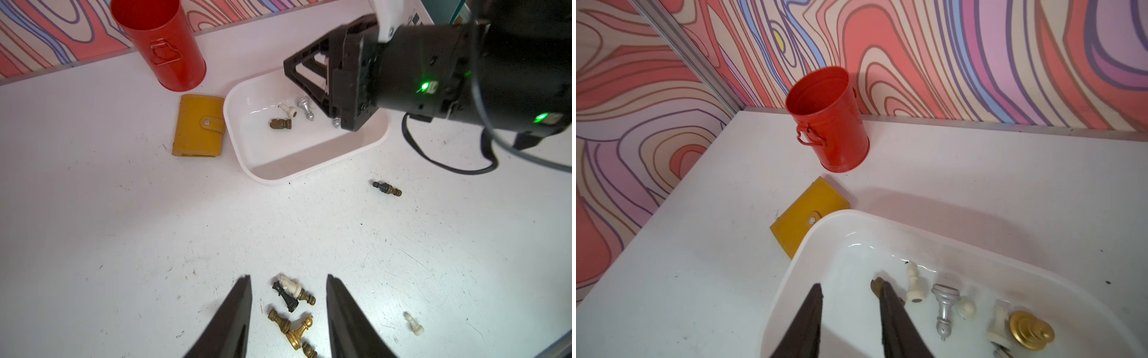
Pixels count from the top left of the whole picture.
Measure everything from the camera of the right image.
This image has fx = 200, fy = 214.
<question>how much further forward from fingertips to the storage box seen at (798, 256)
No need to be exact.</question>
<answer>10 cm</answer>
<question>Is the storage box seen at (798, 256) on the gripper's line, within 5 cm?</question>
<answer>no</answer>
